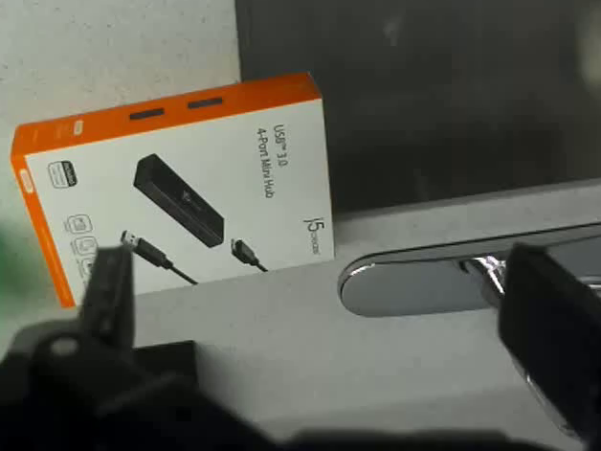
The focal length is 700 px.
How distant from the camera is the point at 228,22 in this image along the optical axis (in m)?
0.428

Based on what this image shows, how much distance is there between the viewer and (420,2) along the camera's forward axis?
447mm

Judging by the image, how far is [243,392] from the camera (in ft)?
2.055

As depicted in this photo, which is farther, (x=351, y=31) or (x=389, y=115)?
(x=389, y=115)

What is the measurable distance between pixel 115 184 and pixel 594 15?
1.059 ft

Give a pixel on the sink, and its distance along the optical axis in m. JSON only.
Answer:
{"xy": [320, 22], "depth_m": 0.441}

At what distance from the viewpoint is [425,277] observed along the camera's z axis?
578mm

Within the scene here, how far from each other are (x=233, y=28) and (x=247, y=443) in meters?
0.376

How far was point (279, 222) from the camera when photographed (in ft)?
1.544

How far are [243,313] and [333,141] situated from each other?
16.5cm

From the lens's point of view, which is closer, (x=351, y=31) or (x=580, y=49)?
(x=351, y=31)

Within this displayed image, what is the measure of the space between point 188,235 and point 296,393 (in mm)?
237

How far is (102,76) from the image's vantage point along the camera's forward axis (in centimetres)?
43.0

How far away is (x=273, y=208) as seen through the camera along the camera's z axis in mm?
462

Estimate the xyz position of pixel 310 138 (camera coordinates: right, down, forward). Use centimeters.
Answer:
(0.5, -5.4, 43.8)

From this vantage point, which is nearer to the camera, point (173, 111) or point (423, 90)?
point (173, 111)

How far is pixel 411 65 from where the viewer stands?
472 millimetres

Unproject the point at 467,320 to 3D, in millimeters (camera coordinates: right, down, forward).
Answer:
(135, 78, 624)
